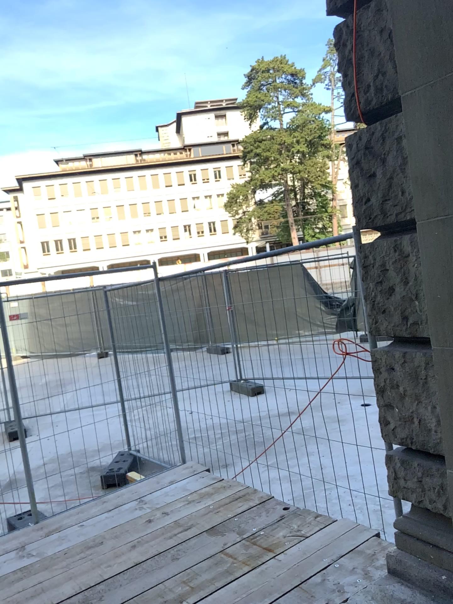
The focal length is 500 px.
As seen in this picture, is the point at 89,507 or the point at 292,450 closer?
the point at 89,507

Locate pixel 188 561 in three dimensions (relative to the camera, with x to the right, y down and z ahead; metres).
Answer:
(-0.20, 1.47, 2.79)

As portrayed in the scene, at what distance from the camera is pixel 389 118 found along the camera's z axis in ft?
7.07

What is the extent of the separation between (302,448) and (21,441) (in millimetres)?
2554

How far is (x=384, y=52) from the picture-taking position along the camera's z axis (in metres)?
2.07

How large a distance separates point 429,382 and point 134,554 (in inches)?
78.3

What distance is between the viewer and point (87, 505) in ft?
12.3

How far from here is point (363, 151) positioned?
225 cm

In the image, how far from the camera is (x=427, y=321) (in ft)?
6.58

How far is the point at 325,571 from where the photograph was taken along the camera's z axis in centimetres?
253

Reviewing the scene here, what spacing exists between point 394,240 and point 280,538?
1.83 m

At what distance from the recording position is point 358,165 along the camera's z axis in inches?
89.4

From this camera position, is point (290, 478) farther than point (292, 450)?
No

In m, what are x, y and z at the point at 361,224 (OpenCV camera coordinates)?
(0.63, -0.33, 2.36)

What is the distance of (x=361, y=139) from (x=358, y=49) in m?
0.40

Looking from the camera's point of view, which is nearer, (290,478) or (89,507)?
(89,507)

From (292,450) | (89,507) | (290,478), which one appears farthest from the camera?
(292,450)

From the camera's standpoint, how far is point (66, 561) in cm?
298

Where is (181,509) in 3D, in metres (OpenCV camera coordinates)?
(-0.30, 1.46, 3.44)

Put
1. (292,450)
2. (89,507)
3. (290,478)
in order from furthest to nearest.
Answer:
(292,450), (290,478), (89,507)

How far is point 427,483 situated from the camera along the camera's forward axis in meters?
2.22

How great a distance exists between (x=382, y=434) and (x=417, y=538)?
0.48 m

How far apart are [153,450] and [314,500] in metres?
1.73
